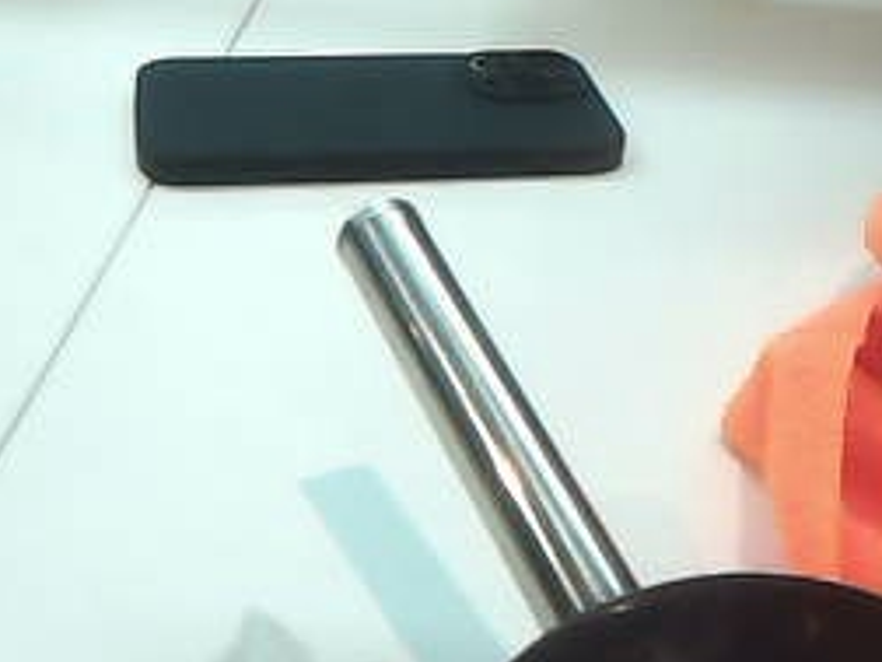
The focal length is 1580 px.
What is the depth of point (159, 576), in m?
0.345
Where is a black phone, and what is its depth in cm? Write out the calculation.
Pixel: (502, 110)
Endpoints: (138, 123), (610, 111)
Apparent span = sqrt((610 - 138)^2 + (123 - 111)^2) = 472 px
True span: about 16.0 cm
Depth = focal length * true span / apparent span = 1580 * 16.0 / 472 = 53.6 cm
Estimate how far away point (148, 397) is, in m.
0.402
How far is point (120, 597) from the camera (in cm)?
33.9
